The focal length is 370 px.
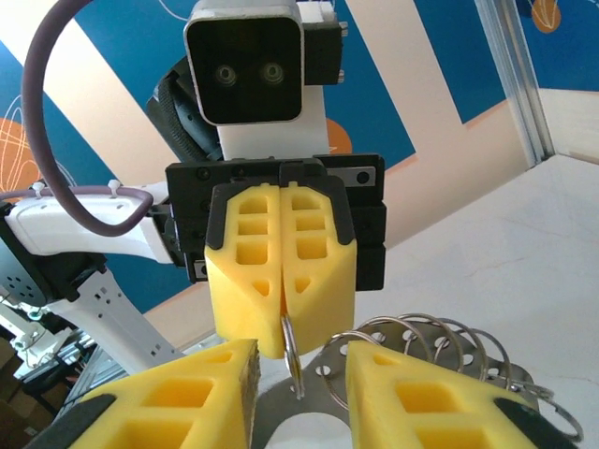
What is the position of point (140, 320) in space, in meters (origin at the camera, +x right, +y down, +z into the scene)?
(-0.210, 0.128, 0.490)

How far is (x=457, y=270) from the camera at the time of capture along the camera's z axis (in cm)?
61.1

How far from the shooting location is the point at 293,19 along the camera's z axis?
129mm

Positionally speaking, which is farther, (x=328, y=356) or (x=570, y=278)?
(x=570, y=278)

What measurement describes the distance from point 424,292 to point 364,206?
1.574ft

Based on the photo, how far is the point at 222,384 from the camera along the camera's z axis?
2.67 inches

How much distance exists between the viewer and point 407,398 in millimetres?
72

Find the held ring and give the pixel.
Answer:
[291,359]

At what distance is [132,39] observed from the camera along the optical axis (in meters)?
0.628

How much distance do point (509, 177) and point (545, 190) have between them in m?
0.155

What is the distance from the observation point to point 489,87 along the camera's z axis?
2.379ft

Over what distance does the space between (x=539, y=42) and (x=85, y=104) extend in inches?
31.93

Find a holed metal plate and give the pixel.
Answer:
(447, 354)

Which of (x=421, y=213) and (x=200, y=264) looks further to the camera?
(x=421, y=213)

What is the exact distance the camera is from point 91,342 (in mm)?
1193

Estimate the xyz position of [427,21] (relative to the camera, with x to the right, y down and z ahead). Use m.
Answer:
(0.238, -0.372, 0.668)

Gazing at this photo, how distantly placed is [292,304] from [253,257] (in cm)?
2.6

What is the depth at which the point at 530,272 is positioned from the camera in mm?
530

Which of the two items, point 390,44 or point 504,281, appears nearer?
point 504,281
